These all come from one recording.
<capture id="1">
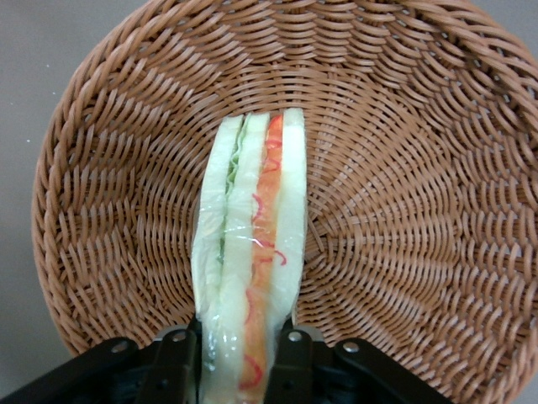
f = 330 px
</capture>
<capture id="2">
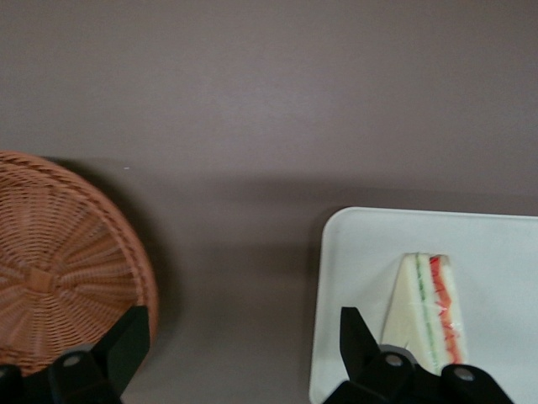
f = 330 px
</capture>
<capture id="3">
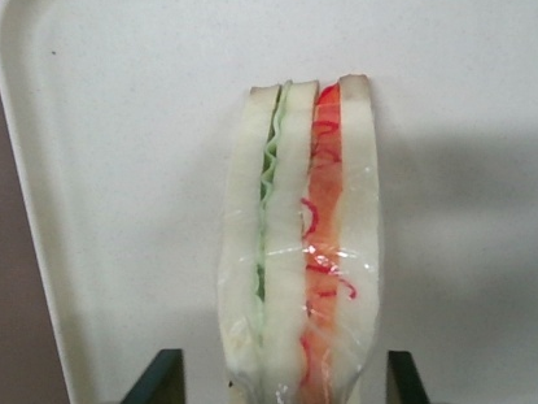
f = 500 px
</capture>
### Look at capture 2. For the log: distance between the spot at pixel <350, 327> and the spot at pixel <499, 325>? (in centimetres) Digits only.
35.9

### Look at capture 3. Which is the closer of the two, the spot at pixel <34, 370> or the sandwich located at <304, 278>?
sandwich located at <304, 278>

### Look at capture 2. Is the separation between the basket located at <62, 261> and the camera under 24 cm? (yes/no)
No.

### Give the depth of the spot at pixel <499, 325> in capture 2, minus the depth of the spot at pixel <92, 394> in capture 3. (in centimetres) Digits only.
13.6

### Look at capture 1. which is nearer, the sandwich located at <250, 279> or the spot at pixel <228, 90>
sandwich located at <250, 279>

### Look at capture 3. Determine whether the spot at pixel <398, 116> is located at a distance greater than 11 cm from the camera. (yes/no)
Yes.

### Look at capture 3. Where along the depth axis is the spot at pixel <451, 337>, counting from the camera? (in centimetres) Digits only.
20.9

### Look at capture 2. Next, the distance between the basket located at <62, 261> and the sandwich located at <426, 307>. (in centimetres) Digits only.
39.6

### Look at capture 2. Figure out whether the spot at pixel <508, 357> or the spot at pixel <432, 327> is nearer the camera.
spot at pixel <432, 327>

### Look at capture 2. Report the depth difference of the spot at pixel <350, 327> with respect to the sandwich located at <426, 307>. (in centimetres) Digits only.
-20.3

